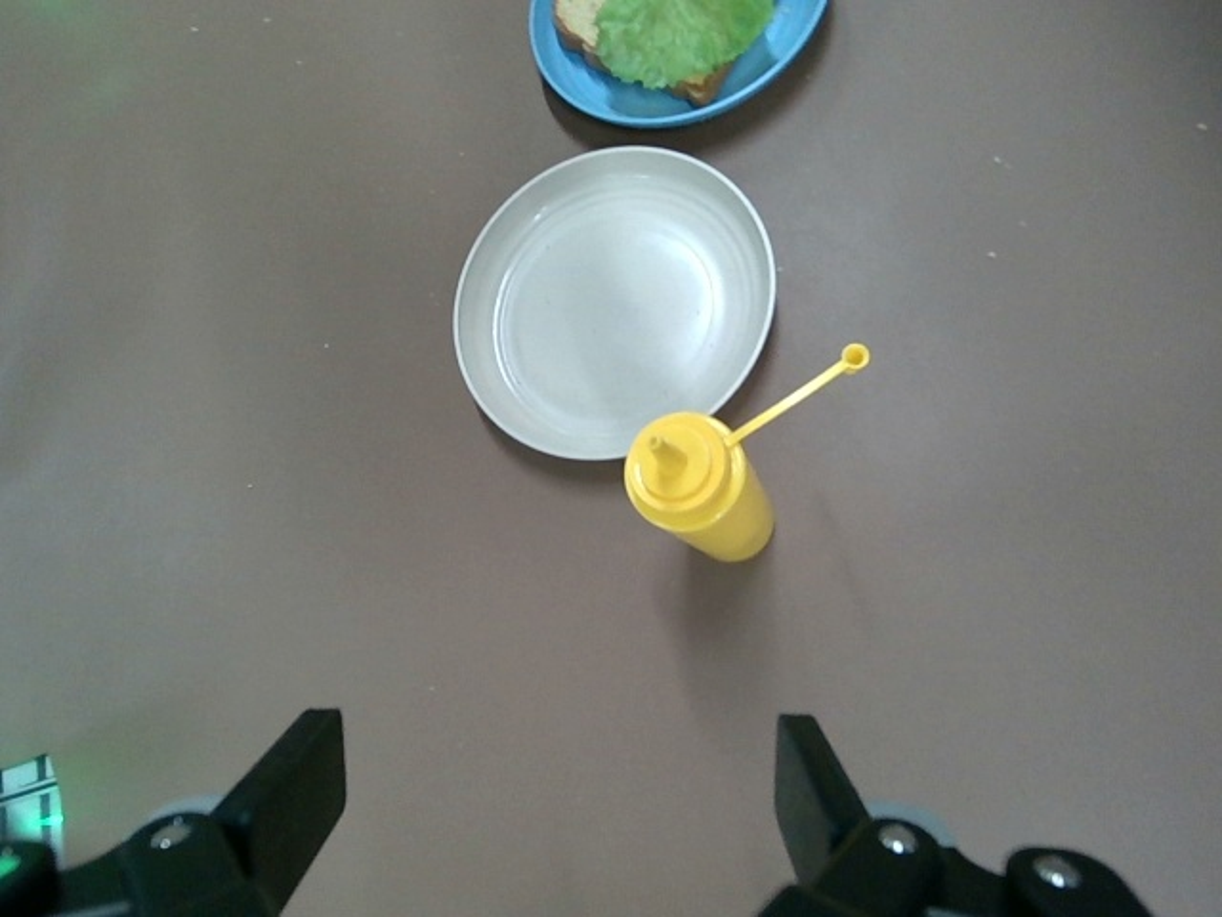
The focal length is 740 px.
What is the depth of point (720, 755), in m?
0.392
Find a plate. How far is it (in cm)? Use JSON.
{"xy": [617, 285], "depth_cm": 46.0}
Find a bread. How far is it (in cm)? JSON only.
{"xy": [579, 33], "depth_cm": 48.8}
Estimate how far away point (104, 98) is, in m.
0.643
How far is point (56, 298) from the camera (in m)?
0.608
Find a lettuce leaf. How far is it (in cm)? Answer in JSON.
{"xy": [655, 42], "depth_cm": 45.6}
